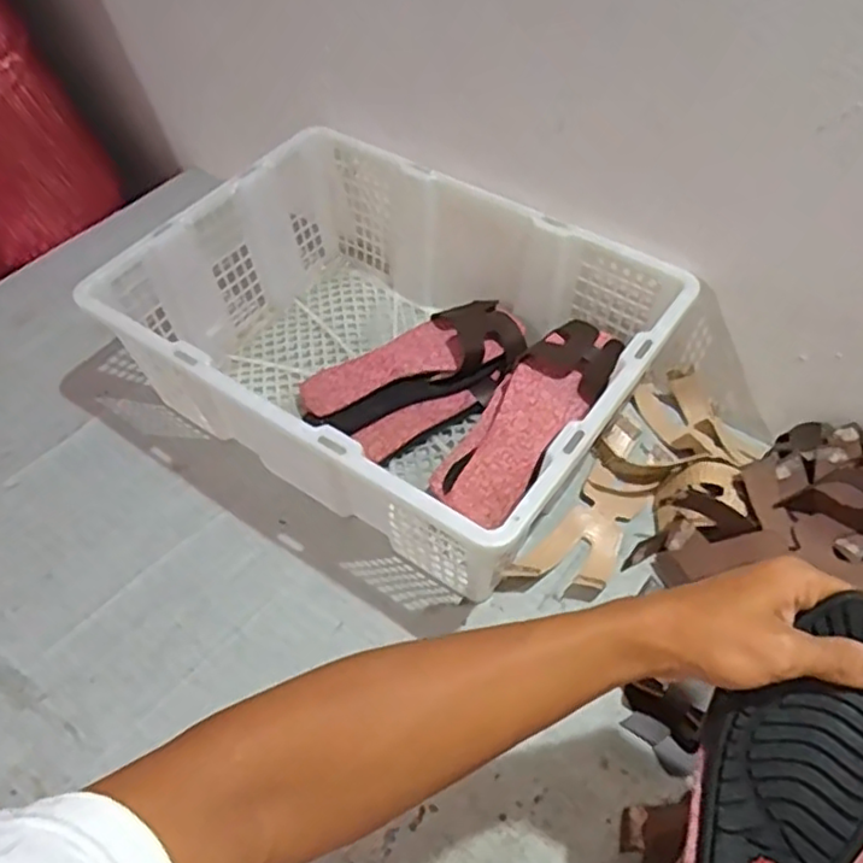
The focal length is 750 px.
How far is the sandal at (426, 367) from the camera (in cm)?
80.2
